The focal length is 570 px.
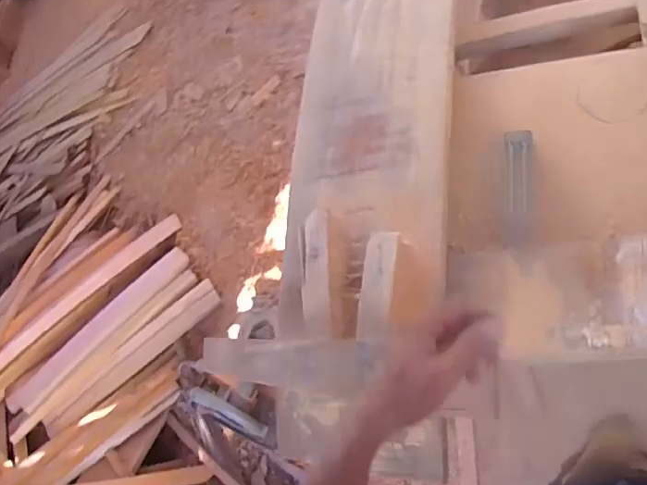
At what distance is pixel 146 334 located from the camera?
6.204 feet

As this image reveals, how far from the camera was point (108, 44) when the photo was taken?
10.049 feet

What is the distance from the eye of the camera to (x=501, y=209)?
0.620 m

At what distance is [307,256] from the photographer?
683 mm

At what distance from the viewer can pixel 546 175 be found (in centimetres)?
59.5

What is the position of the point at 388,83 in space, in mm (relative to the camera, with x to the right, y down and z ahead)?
(77, -203, 713)

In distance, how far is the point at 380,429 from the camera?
0.386 metres

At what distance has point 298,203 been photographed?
0.750 m

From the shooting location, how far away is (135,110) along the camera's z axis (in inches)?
103.79

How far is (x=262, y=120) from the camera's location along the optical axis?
6.761ft

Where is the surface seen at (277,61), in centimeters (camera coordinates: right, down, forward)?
(-20.7, -67.7, 212.9)
